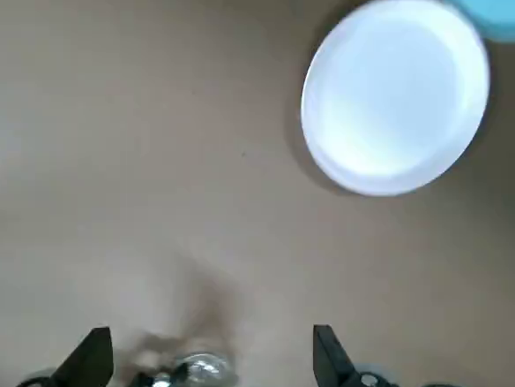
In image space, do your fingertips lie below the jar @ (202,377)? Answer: nope
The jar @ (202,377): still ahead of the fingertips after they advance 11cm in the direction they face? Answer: yep
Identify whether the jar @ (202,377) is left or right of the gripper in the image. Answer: left
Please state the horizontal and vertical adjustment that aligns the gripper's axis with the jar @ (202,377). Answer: left: 3.5cm / down: 20.3cm
